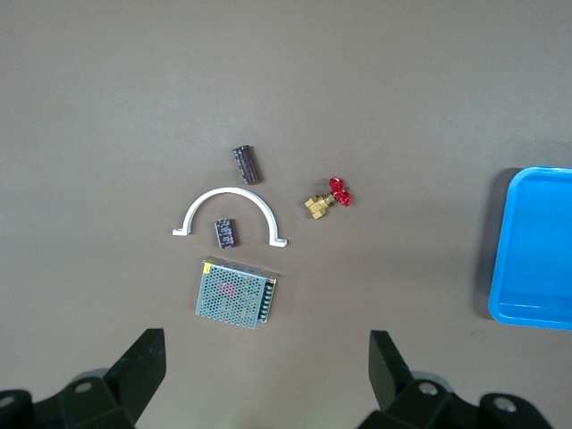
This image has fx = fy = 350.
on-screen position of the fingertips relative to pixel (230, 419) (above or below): above
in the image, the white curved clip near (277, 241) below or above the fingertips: above
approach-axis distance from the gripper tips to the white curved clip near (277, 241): 0.429 meters
